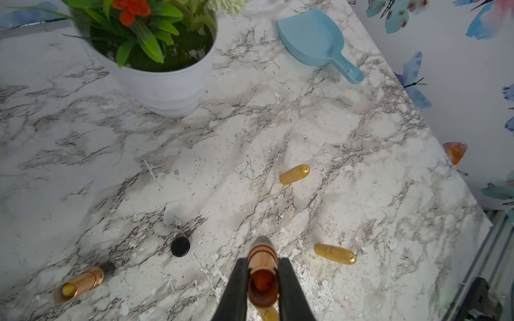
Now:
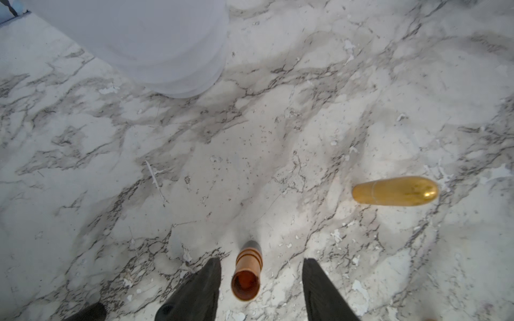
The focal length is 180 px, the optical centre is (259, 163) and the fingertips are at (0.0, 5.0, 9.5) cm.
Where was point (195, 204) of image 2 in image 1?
[182, 188]
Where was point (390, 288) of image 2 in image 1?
[299, 229]
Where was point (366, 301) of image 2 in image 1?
[288, 238]
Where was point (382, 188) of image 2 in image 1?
[291, 172]
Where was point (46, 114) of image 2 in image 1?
[48, 120]
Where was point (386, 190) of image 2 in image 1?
[293, 172]
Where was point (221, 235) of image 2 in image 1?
[201, 207]
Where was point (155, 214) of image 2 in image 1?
[152, 196]
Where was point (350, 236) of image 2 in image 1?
[279, 203]
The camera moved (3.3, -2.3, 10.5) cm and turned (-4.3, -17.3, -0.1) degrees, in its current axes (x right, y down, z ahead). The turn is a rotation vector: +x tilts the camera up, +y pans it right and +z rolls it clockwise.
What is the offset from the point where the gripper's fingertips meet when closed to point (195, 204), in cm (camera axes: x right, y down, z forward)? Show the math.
In image 1: (182, 188)
Lens distortion: small
Corrected for the turn = (182, 188) rotated by (4.3, 17.3, 0.1) degrees = (241, 173)
Disparity in x = 241 - 195 = 46 px
Pixels from centre = 241 - 259 = -18 px
Depth = (focal length * move right - pixels from centre * move ahead) / disparity = (180 * 3.3 - (-18) * 10.5) / 46 = (594 - (-189)) / 46 = 783 / 46 = 17.0 cm
Right of the camera ≈ -6.0 cm
Down from the camera ≈ 3.6 cm
Offset = (right, down, depth) - fingertips = (-6.0, 3.6, 17.0) - (0.0, 5.0, 9.5) = (-6.0, -1.4, 7.5) cm
Would closing now pinch that exact spot? no
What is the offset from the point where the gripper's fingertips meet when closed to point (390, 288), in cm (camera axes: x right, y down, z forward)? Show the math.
In image 1: (299, 229)
Lens distortion: small
Corrected for the turn = (299, 229) rotated by (4.3, 17.3, 0.1) degrees = (360, 221)
Disparity in y = 221 - 288 = -67 px
Pixels from centre = 221 - 163 = 58 px
Depth = (focal length * move down - pixels from centre * move ahead) / disparity = (180 * (-2.3) - 58 * 10.5) / (-67) = (-414 - 609) / (-67) = -1023 / (-67) = 15.3 cm
Right of the camera ≈ 11.2 cm
Down from the camera ≈ 10.0 cm
Offset = (right, down, depth) - fingertips = (11.2, 10.0, 15.3) - (0.0, 5.0, 9.5) = (11.2, 5.0, 5.8) cm
Would closing now pinch that exact spot? no
